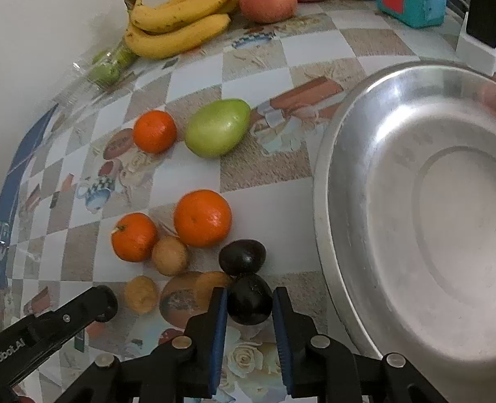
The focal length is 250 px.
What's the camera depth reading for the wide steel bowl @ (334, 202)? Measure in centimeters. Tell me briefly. About 12.5 cm from the camera.
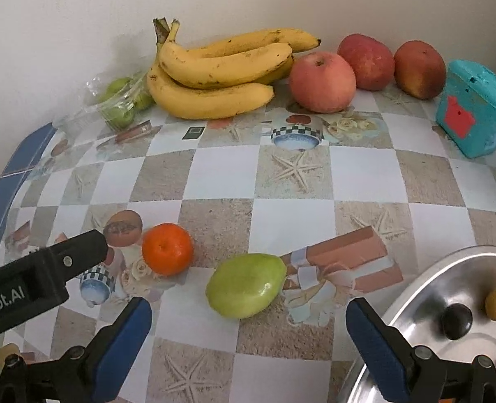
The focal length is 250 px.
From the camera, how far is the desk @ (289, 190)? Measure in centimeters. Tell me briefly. 21.2 cm or so.
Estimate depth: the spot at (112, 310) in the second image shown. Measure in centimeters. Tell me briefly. It's 18.6 cm away.
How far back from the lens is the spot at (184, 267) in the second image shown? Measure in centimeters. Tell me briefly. Estimated at 18.1 cm.
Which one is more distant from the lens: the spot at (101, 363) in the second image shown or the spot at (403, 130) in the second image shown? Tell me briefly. The spot at (403, 130) in the second image shown is the farther one.
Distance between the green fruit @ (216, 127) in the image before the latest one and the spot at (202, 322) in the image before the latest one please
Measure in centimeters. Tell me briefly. Straight line: 12.7 cm.
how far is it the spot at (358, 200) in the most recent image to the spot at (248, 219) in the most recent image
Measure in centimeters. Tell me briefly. My estimate is 9.3 cm.
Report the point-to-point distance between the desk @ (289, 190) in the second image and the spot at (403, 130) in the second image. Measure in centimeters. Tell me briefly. That's roughly 15.0 cm.
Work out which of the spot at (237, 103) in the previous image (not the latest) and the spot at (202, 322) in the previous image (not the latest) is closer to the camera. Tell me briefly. It's the spot at (202, 322) in the previous image (not the latest).
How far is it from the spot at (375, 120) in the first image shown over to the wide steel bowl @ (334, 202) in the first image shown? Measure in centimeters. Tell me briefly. It's about 7.4 cm.
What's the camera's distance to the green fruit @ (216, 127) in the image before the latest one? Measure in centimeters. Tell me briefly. Somewhere near 16.9 cm.
